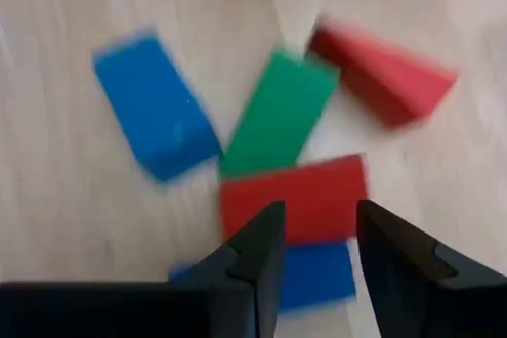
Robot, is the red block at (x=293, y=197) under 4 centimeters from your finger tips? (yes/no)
Yes
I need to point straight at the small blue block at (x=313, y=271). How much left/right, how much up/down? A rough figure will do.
Left: 0 centimeters, then down: 3 centimeters
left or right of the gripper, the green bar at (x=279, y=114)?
Left
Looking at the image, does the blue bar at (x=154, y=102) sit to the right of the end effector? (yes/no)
No
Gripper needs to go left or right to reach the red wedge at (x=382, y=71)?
Right
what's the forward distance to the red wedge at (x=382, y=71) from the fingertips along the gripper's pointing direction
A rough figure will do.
4 centimeters
